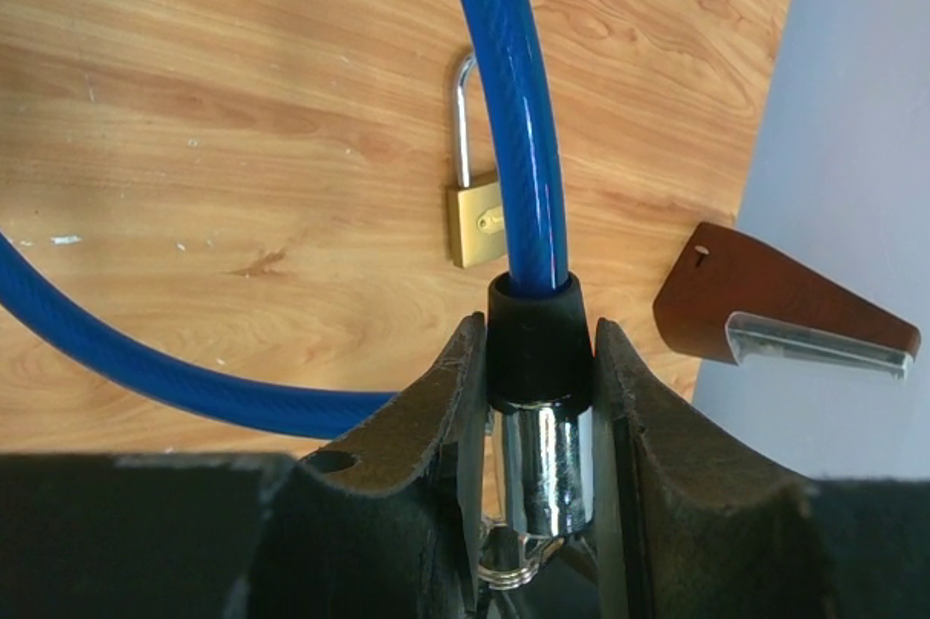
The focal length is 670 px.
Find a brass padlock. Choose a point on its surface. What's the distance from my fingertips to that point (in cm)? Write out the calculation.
Where the fingertips would meet: pixel (543, 335), depth ≈ 14.9 cm
Brass padlock: pixel (477, 224), depth ≈ 36.1 cm
Forward = object depth - fingertip depth = 36.1 - 14.9 = 21.2 cm
Right of the fingertips ≈ -3.8 cm
Down from the fingertips ≈ -3.5 cm
Straight-line distance = √(forward² + right² + down²) = √(21.2² + (-3.8)² + (-3.5)²) = 21.8 cm
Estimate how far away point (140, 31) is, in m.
0.225
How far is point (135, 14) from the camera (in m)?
0.223
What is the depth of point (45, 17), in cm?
20.5
